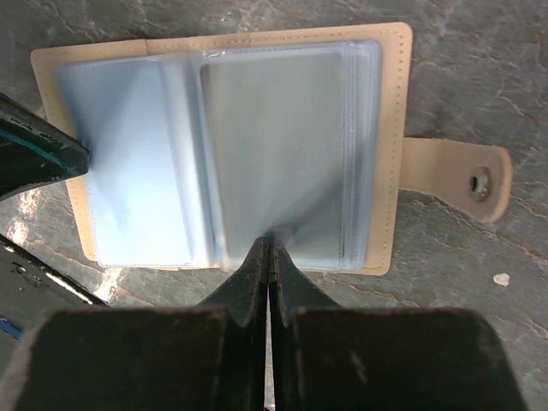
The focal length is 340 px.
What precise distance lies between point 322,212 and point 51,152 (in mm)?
115

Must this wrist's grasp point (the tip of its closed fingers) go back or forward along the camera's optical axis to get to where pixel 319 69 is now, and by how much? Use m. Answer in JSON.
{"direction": "back", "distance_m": 0.024}

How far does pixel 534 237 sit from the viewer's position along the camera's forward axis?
0.14 m

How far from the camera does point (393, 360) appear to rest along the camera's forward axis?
0.03 meters

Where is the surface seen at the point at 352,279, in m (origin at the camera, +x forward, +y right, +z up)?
(0.162, 0.039, -0.035)

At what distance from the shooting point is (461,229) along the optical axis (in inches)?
5.67

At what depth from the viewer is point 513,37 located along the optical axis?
11.6 cm

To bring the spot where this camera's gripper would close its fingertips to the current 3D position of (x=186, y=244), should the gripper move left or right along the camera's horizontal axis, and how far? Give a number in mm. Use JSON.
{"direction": "left", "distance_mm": 40}

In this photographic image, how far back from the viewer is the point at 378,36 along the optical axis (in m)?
0.12

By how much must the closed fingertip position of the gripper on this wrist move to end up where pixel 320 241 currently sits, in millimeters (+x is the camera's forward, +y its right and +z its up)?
(1, 24, 2)

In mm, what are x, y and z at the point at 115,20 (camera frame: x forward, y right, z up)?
(137, -65, 77)

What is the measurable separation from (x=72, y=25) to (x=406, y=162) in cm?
15.1

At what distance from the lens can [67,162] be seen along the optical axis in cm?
14.3

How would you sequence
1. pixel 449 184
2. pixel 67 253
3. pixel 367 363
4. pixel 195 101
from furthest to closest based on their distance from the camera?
1. pixel 67 253
2. pixel 195 101
3. pixel 449 184
4. pixel 367 363

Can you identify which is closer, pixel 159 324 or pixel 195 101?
pixel 159 324

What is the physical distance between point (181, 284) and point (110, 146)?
0.261ft

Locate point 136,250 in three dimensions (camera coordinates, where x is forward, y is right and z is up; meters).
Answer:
(0.169, -0.069, -0.022)

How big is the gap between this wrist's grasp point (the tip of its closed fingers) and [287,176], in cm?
3.2

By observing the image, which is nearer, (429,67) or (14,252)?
(429,67)

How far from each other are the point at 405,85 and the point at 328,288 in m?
0.10

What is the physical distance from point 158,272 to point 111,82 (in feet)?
0.32

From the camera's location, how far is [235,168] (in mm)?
144

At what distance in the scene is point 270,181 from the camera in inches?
5.65

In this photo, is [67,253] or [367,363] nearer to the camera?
[367,363]

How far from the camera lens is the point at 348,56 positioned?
0.402ft

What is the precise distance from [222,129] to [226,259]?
6.3 centimetres

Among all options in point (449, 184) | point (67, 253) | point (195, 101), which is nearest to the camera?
point (449, 184)
